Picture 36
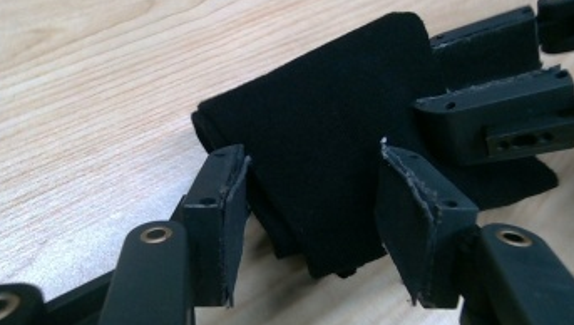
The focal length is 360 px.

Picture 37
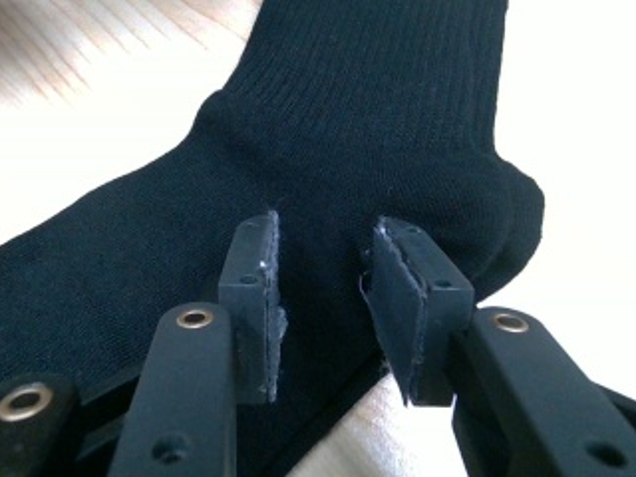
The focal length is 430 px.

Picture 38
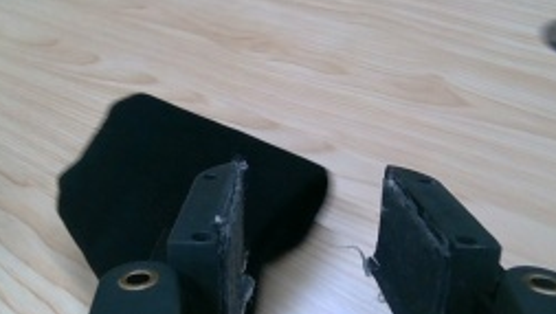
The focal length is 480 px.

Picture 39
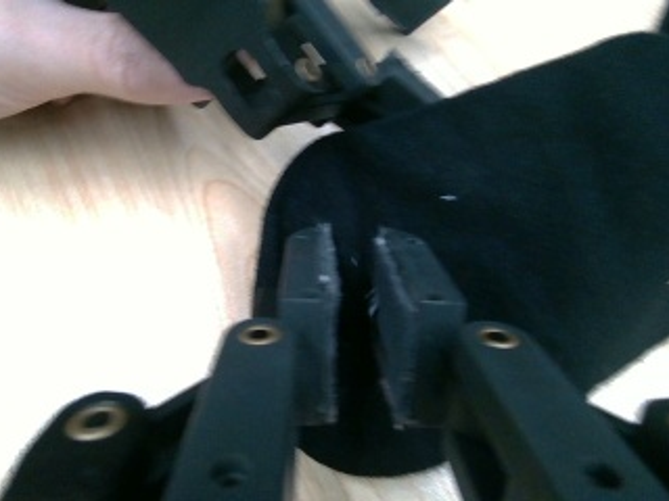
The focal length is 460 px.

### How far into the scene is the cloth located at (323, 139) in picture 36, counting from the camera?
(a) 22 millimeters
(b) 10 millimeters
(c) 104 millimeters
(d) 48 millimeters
c

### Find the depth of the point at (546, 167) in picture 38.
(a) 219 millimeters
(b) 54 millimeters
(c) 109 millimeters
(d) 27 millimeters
a

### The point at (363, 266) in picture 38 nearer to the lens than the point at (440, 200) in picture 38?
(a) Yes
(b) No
b

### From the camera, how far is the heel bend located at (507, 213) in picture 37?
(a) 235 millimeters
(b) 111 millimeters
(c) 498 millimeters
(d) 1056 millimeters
b

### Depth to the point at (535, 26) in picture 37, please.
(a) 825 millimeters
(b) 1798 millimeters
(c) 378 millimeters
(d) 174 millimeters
d

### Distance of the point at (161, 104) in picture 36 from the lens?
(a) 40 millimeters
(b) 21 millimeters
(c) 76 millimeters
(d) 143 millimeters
d

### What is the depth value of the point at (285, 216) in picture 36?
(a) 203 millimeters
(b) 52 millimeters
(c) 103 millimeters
c

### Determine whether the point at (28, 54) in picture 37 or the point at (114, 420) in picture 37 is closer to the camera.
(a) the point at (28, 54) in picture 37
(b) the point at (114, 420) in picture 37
b

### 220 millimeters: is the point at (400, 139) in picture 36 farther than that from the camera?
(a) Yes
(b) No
b

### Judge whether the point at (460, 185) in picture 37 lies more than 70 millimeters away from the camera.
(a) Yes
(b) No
a

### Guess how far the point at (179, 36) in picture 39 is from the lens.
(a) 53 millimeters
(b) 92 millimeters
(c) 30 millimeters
b

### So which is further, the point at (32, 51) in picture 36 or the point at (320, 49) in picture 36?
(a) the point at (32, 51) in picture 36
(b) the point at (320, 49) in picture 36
a

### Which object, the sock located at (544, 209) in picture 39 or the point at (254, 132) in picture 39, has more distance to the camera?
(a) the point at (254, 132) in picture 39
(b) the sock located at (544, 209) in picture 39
b

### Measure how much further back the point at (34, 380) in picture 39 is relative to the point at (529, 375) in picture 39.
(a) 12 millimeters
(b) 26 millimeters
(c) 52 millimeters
c

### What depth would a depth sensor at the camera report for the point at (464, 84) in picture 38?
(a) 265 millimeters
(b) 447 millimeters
a

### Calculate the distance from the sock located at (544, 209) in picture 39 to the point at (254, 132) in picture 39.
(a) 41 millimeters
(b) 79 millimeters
b

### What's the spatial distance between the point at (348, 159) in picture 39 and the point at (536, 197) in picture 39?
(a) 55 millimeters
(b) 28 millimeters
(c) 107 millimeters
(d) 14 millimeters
a

